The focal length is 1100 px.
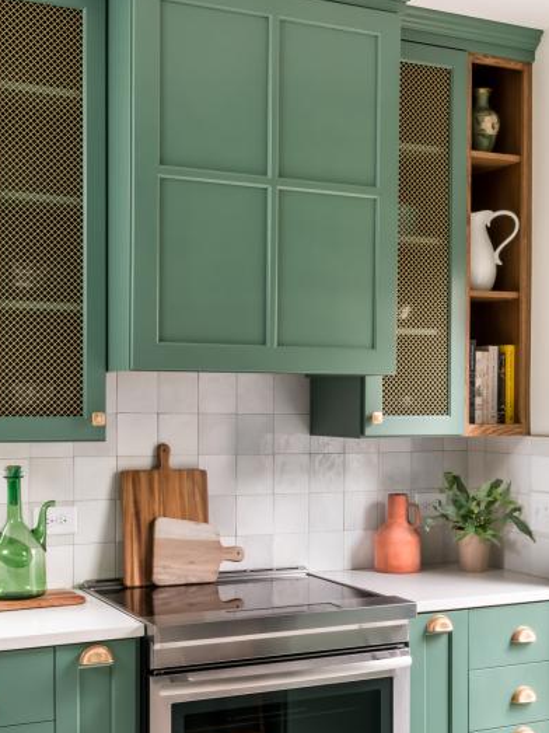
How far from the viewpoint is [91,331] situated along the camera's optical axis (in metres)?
2.95

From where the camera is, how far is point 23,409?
2874mm

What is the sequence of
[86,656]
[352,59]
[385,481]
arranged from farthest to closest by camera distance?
[385,481] > [352,59] > [86,656]

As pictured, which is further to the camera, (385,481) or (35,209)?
(385,481)

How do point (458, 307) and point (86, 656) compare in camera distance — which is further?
point (458, 307)

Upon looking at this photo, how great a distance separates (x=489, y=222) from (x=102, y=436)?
1.45 metres

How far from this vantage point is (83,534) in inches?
125

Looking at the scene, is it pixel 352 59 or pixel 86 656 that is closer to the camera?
pixel 86 656

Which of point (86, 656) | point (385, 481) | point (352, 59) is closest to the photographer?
point (86, 656)

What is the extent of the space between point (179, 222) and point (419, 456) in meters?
1.32

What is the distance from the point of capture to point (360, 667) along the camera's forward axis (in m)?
2.85

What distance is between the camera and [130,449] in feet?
10.7

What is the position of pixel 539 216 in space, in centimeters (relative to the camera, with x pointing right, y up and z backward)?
(86, 48, -352)

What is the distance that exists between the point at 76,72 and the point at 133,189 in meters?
0.40

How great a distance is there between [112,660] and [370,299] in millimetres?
1208

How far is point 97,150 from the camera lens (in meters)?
2.95

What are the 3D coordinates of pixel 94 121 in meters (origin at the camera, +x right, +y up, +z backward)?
(-0.47, 0.65, -2.95)

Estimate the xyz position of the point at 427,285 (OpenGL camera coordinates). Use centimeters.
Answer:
(47, 25, -337)

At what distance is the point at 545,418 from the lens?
3.47m

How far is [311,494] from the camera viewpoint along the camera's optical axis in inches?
138

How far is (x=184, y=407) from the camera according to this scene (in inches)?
131

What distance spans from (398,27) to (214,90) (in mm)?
611

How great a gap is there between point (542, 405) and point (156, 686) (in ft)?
5.15
